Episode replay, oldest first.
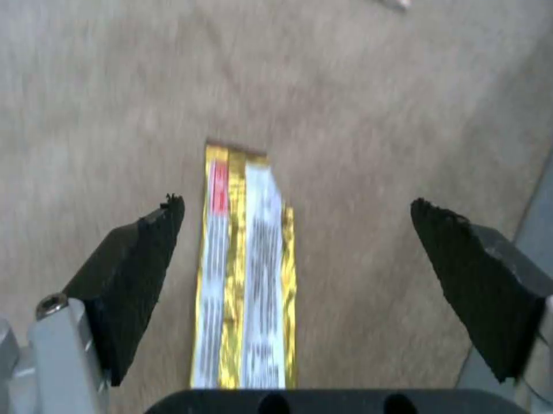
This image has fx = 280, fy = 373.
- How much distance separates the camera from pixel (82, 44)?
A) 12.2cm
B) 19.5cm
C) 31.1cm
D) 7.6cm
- B) 19.5cm
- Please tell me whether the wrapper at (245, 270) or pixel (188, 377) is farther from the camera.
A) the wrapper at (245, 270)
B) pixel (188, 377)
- A) the wrapper at (245, 270)
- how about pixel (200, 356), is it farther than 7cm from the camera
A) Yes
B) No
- A) Yes
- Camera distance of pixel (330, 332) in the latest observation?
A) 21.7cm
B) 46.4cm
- A) 21.7cm
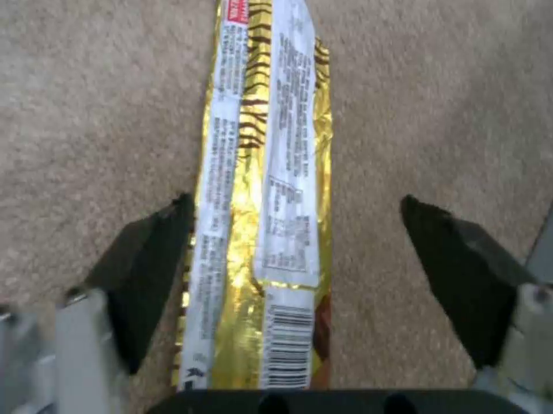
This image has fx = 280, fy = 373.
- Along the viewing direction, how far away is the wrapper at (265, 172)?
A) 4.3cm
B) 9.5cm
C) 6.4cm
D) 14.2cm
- D) 14.2cm
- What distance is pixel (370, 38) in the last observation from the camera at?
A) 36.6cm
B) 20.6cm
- B) 20.6cm
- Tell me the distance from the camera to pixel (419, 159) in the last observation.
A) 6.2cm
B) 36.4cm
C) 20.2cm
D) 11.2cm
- C) 20.2cm
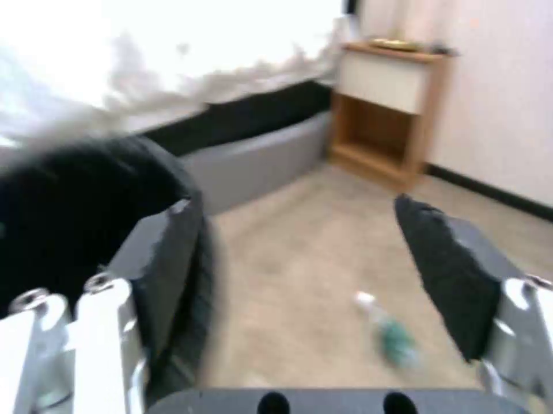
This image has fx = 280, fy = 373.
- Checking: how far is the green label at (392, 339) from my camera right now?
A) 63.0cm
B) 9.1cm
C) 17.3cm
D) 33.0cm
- A) 63.0cm
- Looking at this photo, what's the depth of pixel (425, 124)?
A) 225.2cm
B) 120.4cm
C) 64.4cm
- B) 120.4cm
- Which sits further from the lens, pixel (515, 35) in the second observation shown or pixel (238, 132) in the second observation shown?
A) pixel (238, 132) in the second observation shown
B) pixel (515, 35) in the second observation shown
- B) pixel (515, 35) in the second observation shown
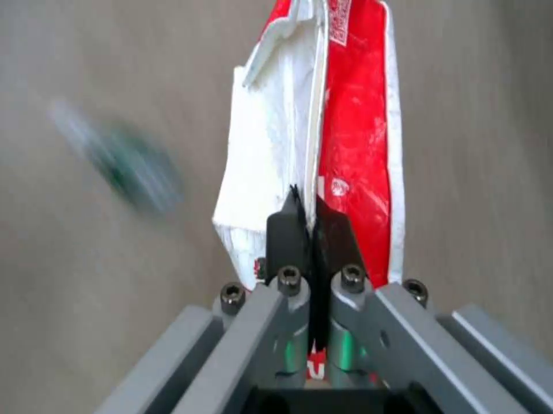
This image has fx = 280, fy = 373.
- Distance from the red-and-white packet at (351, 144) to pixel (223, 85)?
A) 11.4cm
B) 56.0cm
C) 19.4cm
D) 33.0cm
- D) 33.0cm
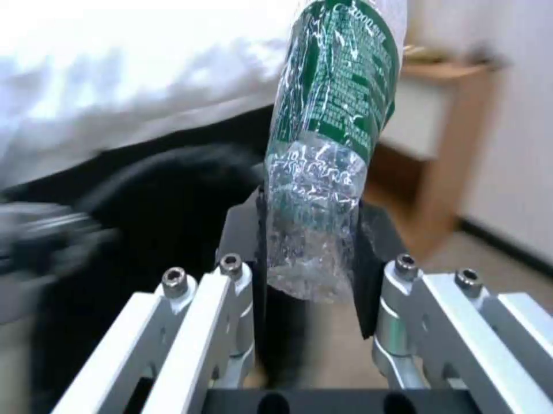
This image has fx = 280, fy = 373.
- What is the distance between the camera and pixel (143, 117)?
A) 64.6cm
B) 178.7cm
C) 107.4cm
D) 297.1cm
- A) 64.6cm
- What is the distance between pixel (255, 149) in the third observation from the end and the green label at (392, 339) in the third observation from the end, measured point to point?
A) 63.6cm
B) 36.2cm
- A) 63.6cm
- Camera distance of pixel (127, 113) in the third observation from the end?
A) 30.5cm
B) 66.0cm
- B) 66.0cm
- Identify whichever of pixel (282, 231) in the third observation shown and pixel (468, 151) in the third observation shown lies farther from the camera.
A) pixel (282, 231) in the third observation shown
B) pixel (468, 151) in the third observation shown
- B) pixel (468, 151) in the third observation shown
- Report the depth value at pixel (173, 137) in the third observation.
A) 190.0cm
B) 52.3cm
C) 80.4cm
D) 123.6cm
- C) 80.4cm
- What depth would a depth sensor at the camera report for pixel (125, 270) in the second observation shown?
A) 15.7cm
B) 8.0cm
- B) 8.0cm
